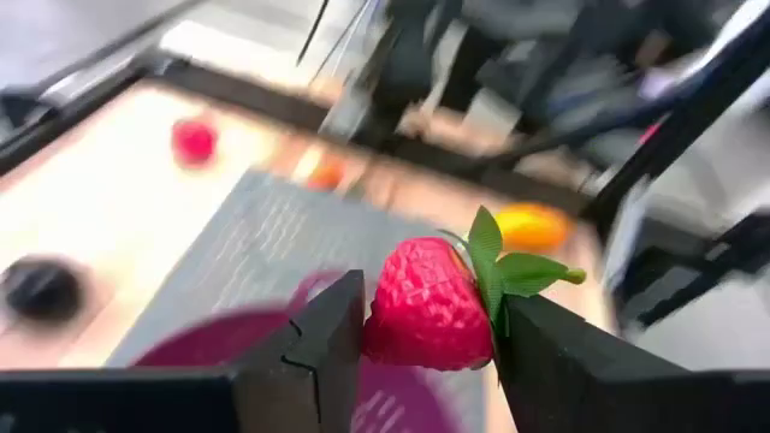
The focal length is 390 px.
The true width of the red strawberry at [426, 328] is 26 mm.
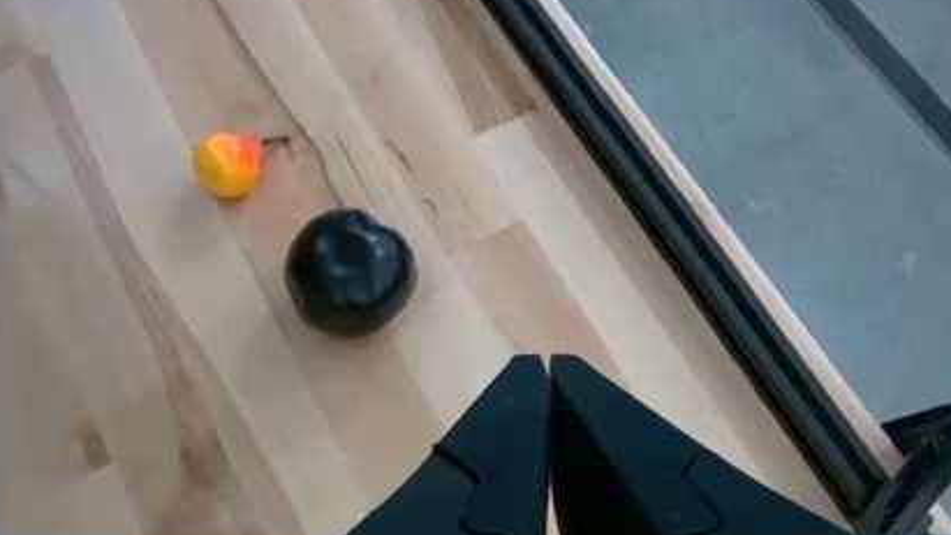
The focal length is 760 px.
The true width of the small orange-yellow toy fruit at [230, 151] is 30 mm.
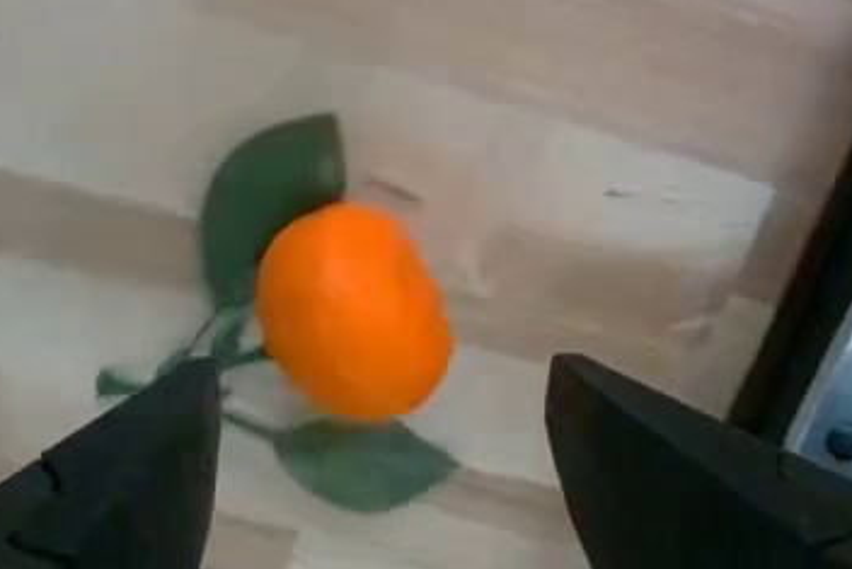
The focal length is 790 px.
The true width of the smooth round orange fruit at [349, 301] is 34 mm.
